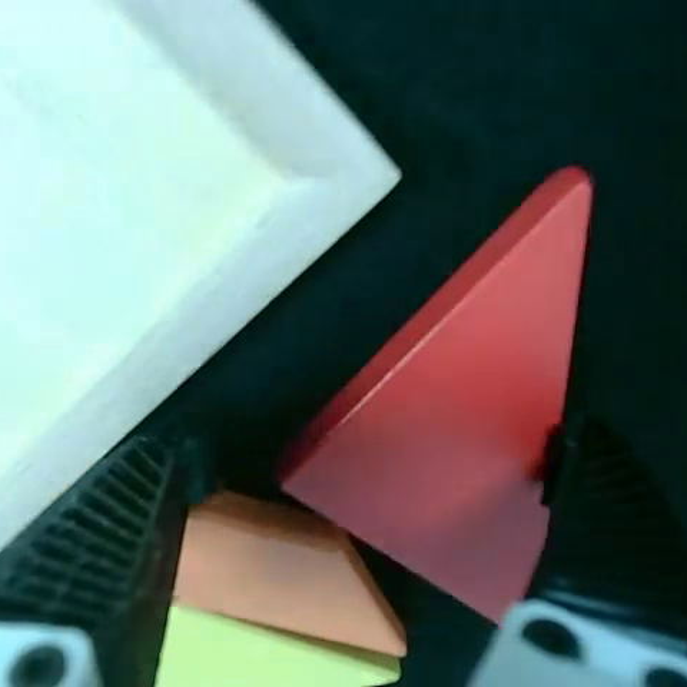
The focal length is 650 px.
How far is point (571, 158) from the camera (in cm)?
9.9
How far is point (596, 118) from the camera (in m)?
0.10
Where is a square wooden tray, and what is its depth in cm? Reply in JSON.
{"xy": [282, 242], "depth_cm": 10.2}
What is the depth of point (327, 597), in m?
0.13
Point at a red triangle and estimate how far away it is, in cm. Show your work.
Pixel: (457, 428)
Edge pixels: (387, 554), (586, 234)
Span in the image = √((586 - 387)² + (554 - 234)²) = 377 px
True span ≈ 7.1 cm
Depth = focal length × true span / span in the image = 650 × 7.1 / 377 = 12.2 cm
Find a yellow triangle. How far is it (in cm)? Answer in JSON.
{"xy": [239, 651], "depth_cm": 13.7}
